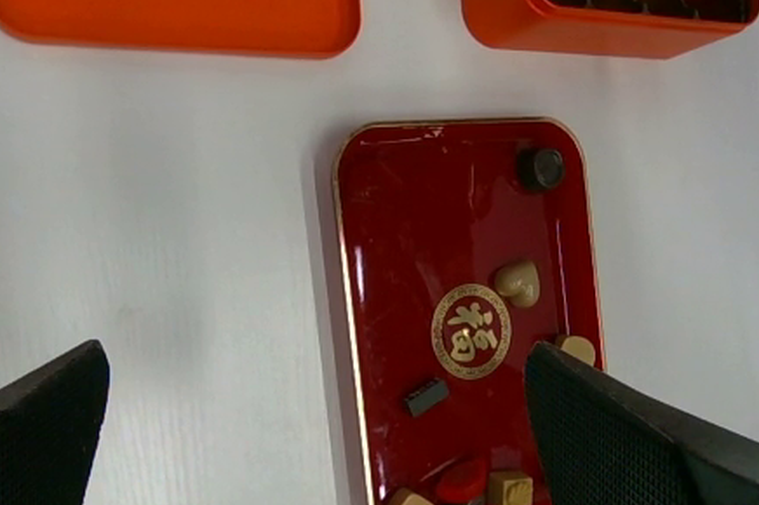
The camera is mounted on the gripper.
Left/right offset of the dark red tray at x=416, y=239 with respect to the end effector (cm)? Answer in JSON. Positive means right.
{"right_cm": 5.3}
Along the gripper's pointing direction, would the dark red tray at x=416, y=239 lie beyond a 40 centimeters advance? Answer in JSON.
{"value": false}
